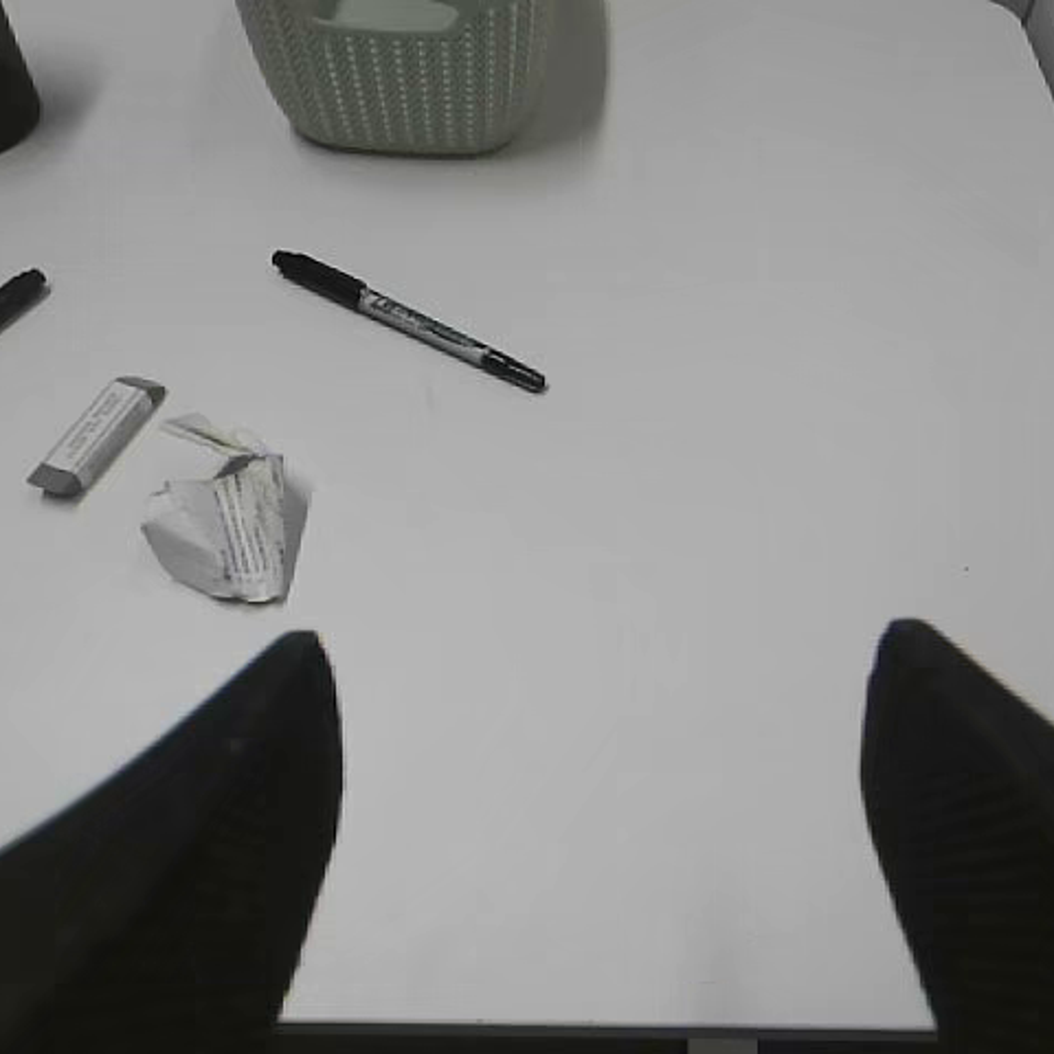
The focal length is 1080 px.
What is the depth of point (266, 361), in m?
0.450
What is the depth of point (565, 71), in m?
0.591
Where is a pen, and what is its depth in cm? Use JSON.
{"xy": [409, 321], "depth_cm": 46.0}
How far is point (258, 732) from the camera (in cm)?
9.5
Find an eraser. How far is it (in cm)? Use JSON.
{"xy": [93, 431], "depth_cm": 40.9}
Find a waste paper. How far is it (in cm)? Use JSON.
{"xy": [231, 530], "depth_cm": 38.0}
